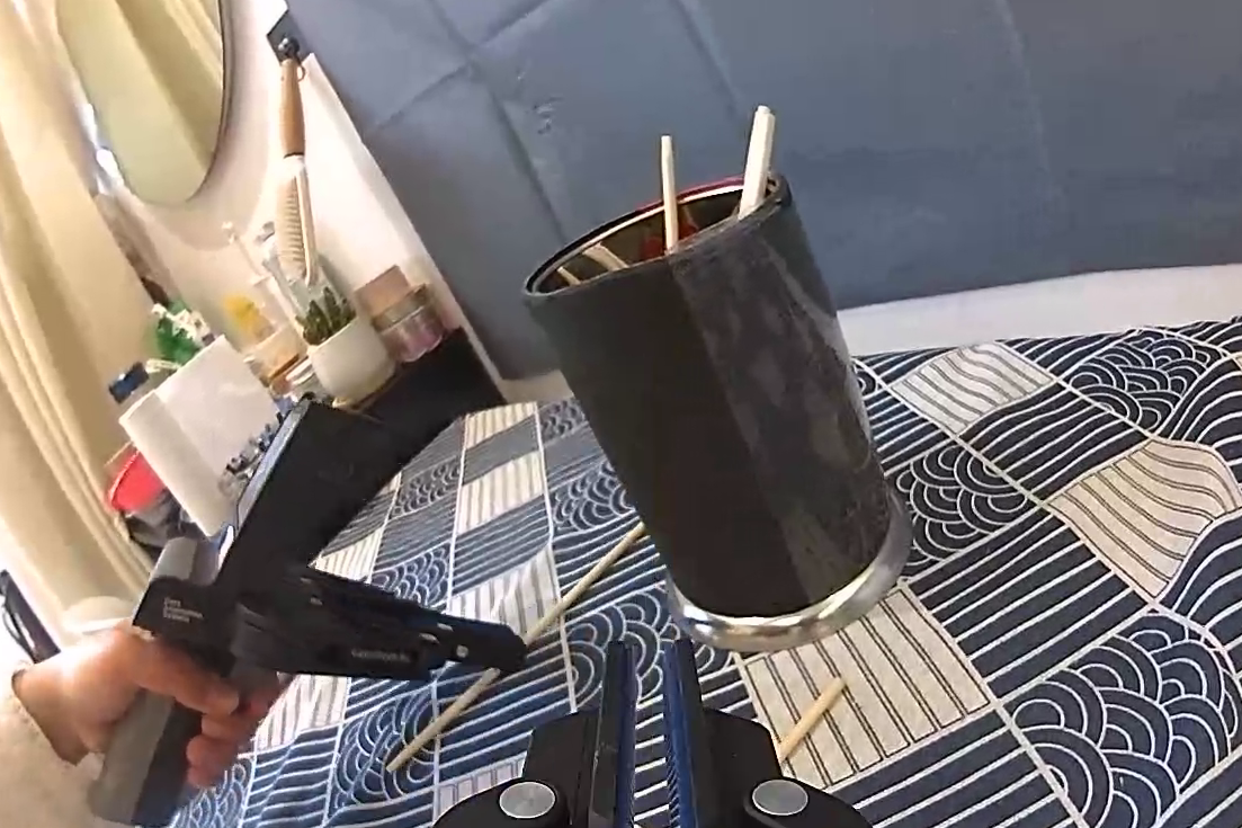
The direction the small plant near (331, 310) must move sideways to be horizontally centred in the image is right.
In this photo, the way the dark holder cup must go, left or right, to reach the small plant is left.
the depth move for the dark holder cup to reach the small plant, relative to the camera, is farther
